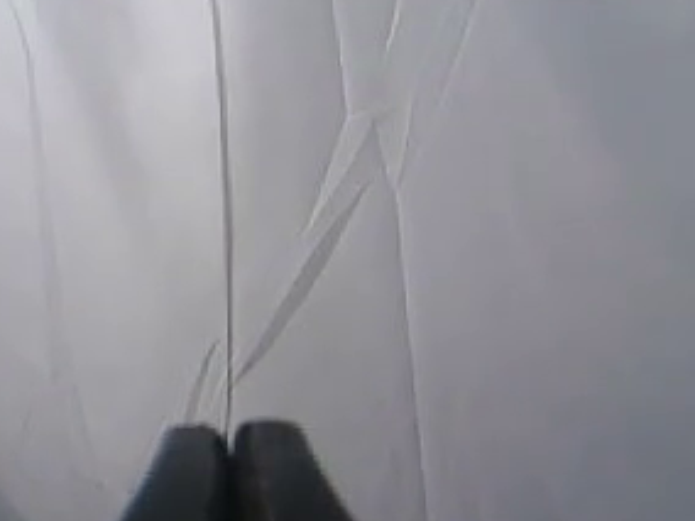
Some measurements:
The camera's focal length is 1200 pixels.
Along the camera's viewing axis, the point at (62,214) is 0.94 m out.
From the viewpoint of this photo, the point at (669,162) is 0.76 m away.
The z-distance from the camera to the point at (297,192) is 0.86 m.
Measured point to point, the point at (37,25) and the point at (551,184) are 0.40 m apart.
